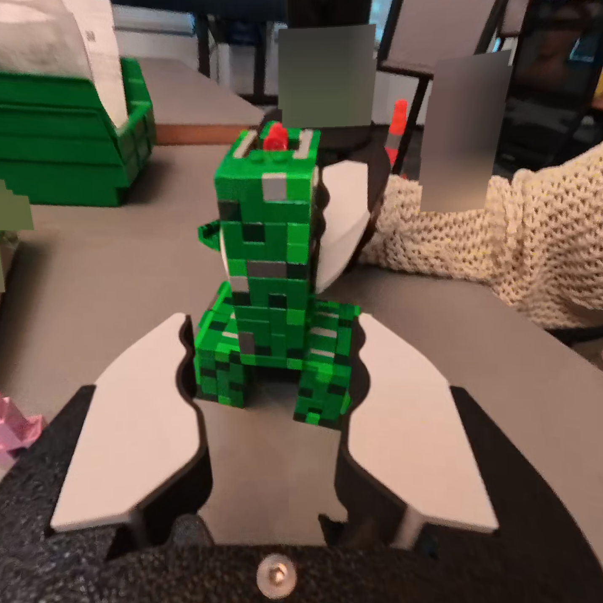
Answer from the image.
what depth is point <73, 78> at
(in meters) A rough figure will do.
0.33 m
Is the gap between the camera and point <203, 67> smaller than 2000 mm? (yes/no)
No
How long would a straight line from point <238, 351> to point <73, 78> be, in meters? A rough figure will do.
0.33 m
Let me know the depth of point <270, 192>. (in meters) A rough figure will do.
0.12 m
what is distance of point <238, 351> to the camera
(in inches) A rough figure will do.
7 in
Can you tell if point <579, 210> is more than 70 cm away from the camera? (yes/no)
No
